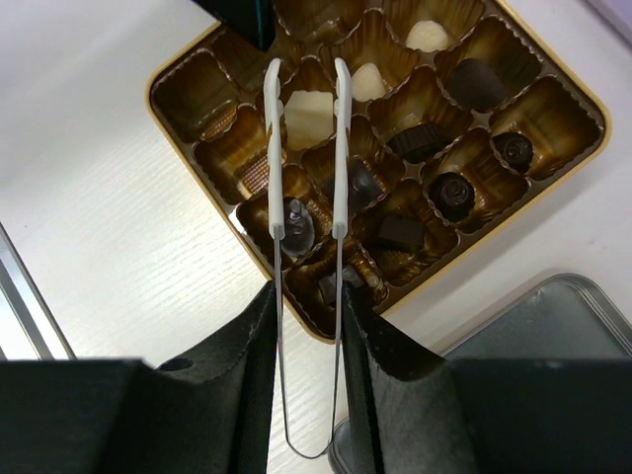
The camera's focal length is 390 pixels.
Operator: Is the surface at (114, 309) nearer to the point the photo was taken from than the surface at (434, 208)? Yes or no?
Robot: no
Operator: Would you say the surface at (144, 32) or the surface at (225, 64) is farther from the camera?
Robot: the surface at (144, 32)
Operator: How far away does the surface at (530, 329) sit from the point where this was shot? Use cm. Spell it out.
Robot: twenty-three centimetres
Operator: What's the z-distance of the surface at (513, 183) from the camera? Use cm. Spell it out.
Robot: nineteen centimetres
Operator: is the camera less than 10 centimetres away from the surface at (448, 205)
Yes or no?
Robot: no
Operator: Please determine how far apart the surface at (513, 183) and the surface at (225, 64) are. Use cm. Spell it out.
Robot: seventeen centimetres
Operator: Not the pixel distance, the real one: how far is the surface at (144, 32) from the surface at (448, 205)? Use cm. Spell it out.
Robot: twenty-five centimetres
